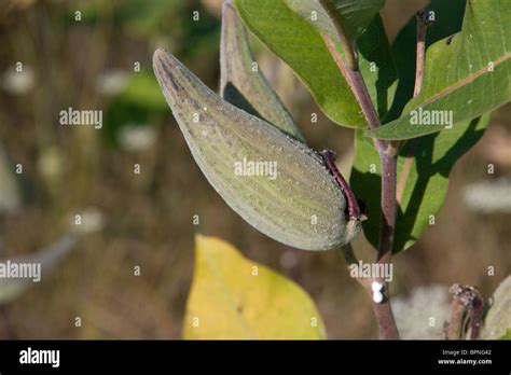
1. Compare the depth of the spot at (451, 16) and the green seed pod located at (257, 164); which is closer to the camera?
green seed pod located at (257, 164)
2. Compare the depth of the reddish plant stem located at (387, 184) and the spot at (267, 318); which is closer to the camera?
reddish plant stem located at (387, 184)
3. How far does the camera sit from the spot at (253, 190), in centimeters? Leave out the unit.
42.7
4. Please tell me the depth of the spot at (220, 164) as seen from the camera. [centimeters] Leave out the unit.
42.4
